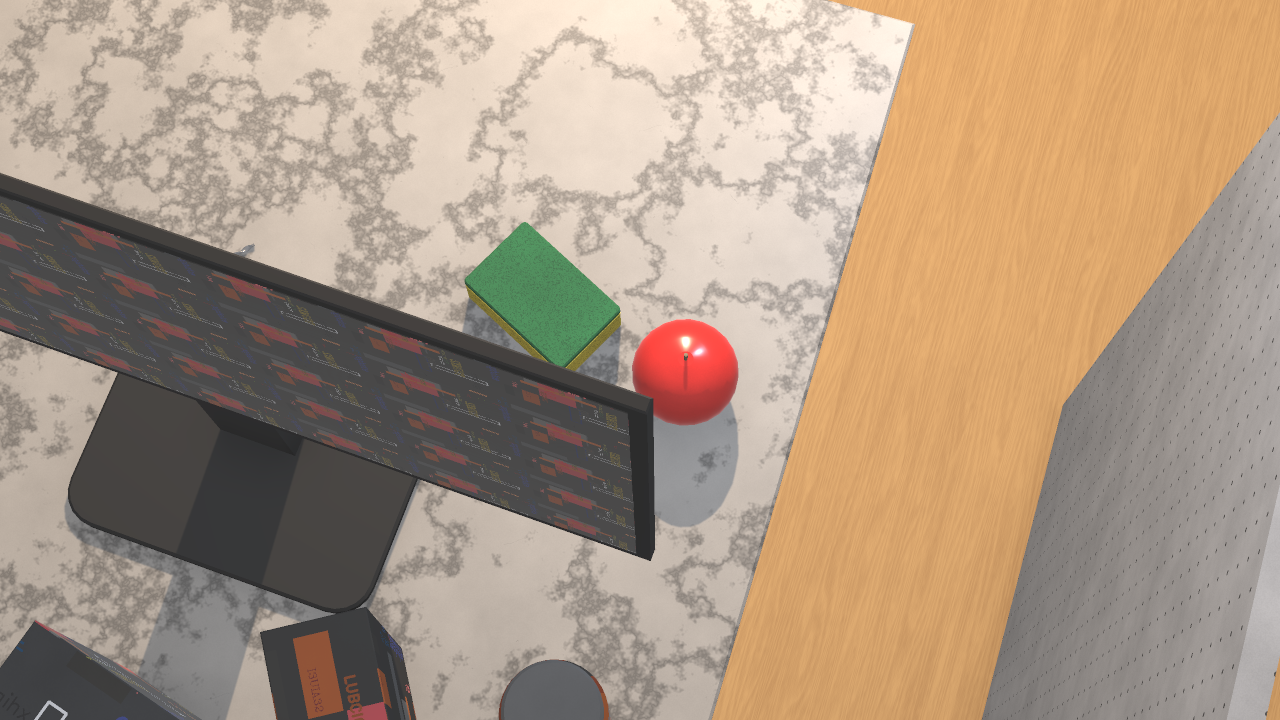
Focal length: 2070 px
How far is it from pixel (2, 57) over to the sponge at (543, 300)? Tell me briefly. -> Around 0.44 metres.
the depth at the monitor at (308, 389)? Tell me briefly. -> 1.11 metres from the camera.
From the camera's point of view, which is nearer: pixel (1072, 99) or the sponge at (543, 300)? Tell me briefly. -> Looks like the sponge at (543, 300).
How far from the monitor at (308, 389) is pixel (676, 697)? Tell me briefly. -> Approximately 0.38 metres.
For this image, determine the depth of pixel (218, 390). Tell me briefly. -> 1.21 metres.
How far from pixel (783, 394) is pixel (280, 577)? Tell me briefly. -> Close to 0.36 metres.
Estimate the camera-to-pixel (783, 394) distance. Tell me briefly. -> It's about 1.41 metres away.
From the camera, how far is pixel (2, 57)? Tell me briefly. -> Close to 1.49 metres.
